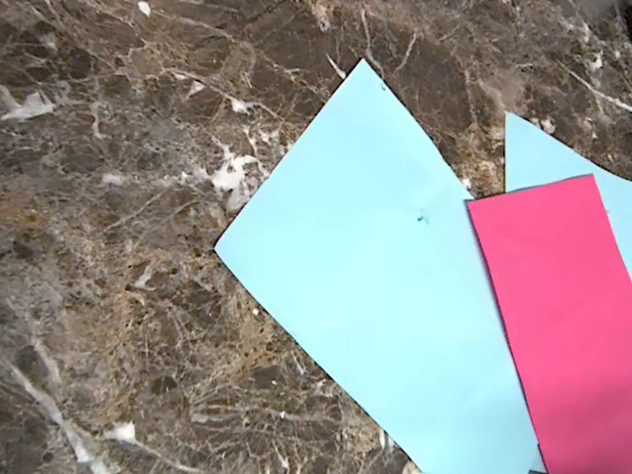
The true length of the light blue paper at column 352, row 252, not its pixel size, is 8.2 in.
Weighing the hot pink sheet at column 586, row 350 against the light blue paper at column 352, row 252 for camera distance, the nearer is the light blue paper.
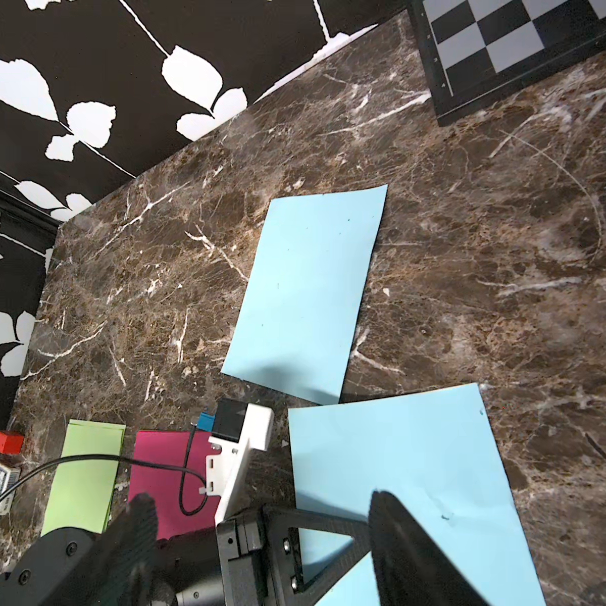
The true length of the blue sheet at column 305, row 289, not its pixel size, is 8.2 in.
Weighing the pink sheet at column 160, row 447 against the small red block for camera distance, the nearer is the pink sheet.
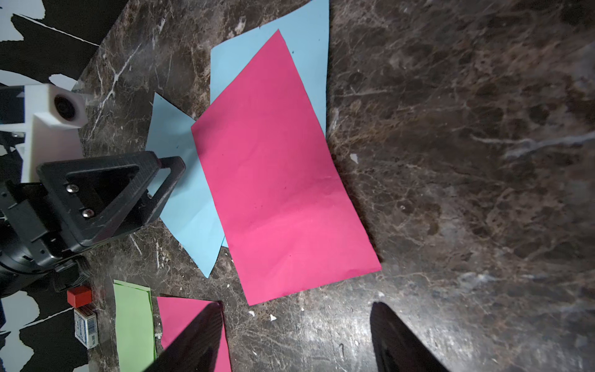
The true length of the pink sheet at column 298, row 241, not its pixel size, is 8.2 in.
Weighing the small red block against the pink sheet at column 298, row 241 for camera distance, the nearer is the pink sheet.
